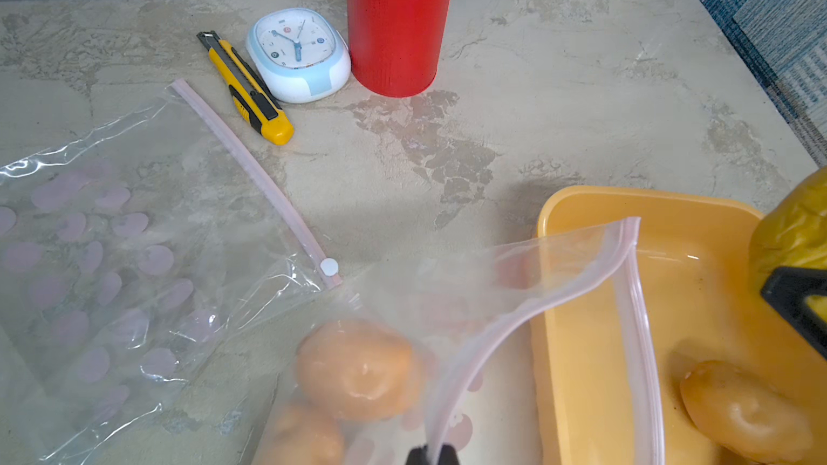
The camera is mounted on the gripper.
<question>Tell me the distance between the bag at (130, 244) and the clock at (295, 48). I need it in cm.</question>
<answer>That's roughly 24.1 cm.</answer>
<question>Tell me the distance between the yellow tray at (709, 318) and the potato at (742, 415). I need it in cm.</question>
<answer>That's roughly 11.5 cm.</answer>
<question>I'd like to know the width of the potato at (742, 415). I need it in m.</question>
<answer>Approximately 0.054 m.</answer>
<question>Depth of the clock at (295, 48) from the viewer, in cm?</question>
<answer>38.4 cm.</answer>
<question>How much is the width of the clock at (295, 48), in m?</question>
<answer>That'd be about 0.095 m.</answer>
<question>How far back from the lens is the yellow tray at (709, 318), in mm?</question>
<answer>Roughly 366 mm from the viewpoint.</answer>
